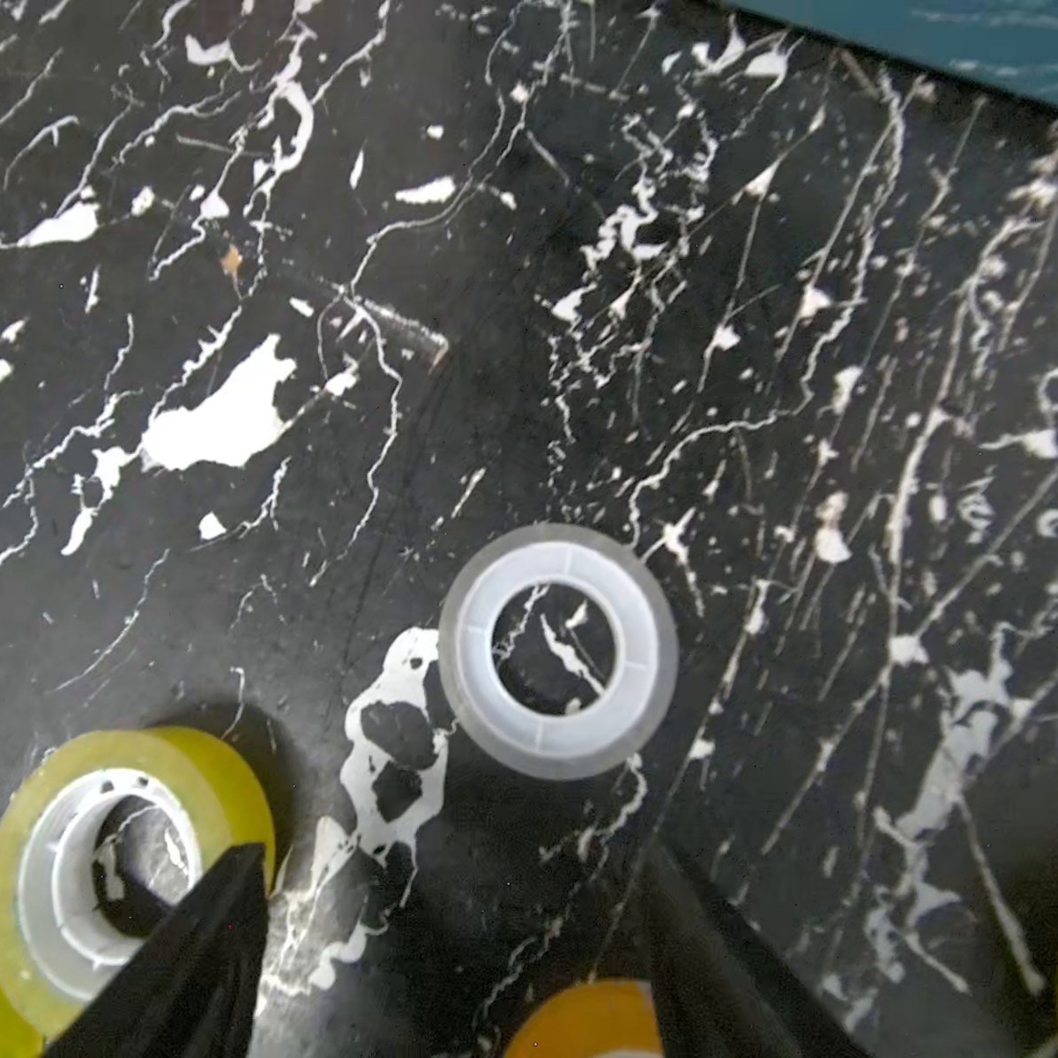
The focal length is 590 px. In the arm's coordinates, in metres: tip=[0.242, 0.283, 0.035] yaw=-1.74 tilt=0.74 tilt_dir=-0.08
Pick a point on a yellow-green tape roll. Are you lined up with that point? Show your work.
Yellow-green tape roll: at (55, 945)
Spot straight below the gripper: (469, 844)
Offset right in the image ≈ -0.075 m
Offset up in the image ≈ -0.016 m
Image right, in the arm's axes = (cos(yaw), sin(yaw)) = (cos(-1.74), sin(-1.74)) = (-0.168, -0.986)
Image up, in the arm's axes = (-sin(yaw), cos(yaw)) = (0.986, -0.168)
Move = offset right × image right + offset up × image up = -0.075 × (-0.168, -0.986) + (-0.016) × (0.986, -0.168) = (-0.003, 0.077) m
New position = tip + move = (0.242, 0.283) + (-0.003, 0.077) = (0.239, 0.360) m
Distance to move = √((-0.003)² + 0.077²) = 0.077 m
Lined up (within 0.02 m)? 0.077 ≥ 0.02, so no
